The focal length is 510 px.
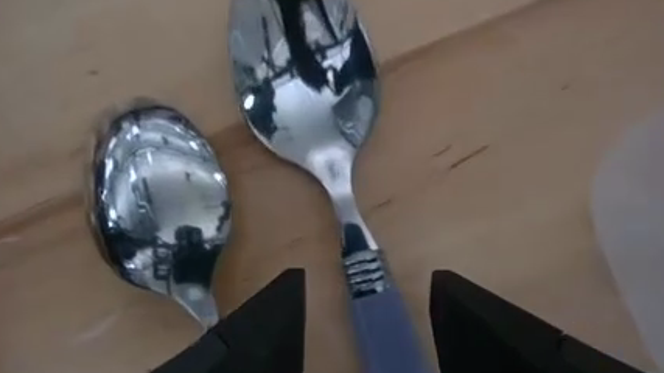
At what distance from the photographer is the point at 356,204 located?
12.8 centimetres

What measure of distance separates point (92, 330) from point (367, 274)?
7.0cm

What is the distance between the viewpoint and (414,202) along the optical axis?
129 mm

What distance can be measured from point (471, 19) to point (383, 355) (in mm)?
89

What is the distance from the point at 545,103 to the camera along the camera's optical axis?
13.3 cm

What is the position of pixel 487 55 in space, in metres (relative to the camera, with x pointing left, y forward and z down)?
(-0.041, 0.134, -0.035)

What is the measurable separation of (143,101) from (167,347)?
0.06 metres

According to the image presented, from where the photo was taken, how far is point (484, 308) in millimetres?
84

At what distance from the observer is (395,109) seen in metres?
0.13

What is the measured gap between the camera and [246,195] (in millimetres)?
128

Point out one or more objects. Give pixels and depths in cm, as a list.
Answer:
- silver spoon (311,72): 11.9 cm

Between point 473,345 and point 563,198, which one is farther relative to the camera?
point 563,198

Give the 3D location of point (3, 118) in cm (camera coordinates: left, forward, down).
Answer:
(8.4, 12.8, -1.7)

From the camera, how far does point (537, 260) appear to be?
12.8 centimetres

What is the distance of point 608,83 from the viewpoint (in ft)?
0.44

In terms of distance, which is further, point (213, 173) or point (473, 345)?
point (213, 173)

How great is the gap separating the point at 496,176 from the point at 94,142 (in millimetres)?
102
